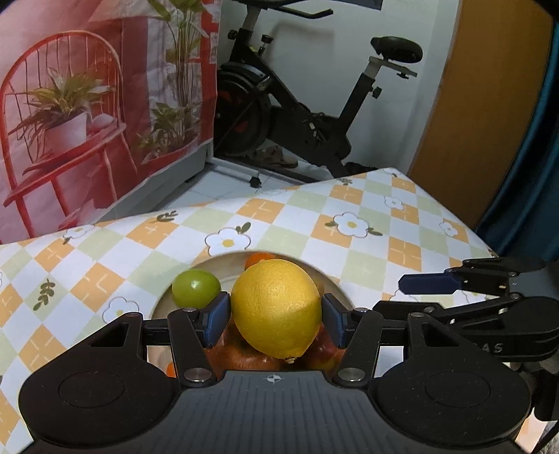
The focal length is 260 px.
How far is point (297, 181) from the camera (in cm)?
134.7
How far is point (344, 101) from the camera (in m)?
1.199
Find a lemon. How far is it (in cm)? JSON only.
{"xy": [276, 311], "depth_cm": 13.0}
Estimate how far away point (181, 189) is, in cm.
120.4
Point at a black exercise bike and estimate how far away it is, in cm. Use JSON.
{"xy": [247, 118], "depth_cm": 117.2}
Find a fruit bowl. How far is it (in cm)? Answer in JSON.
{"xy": [231, 353], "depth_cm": 16.5}
